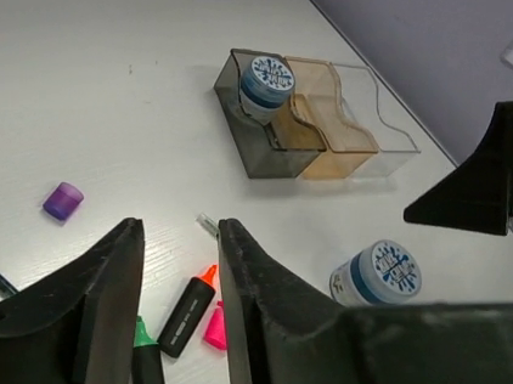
Measured from the fingertips, the orange marker seen at (198,294) is 305 mm away.
